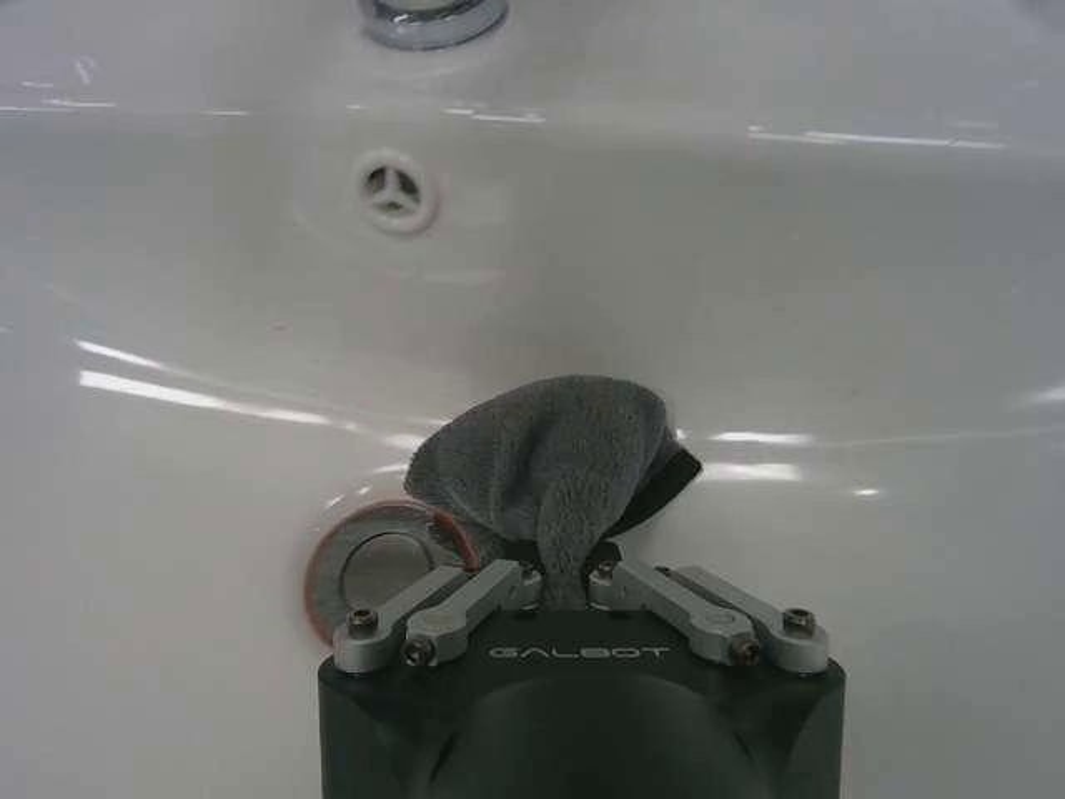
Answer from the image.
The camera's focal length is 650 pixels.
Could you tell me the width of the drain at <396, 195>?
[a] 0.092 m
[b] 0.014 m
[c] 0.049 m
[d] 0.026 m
[d]
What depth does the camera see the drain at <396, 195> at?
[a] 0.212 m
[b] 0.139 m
[a]
